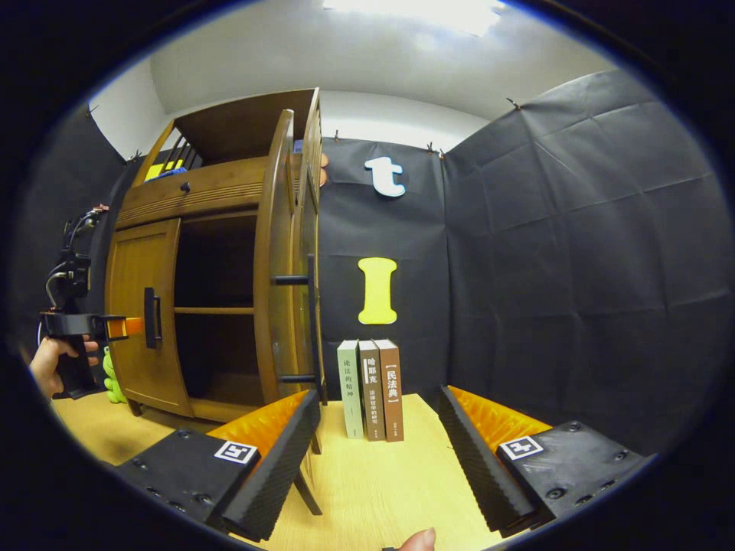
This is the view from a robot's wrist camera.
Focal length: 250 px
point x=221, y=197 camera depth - 18.2 inches
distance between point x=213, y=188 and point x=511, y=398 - 47.9 inches
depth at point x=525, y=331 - 28.7 inches
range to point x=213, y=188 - 18.3 inches
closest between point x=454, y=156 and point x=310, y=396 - point x=310, y=396
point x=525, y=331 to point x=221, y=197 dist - 40.4 inches
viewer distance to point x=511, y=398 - 28.3 inches
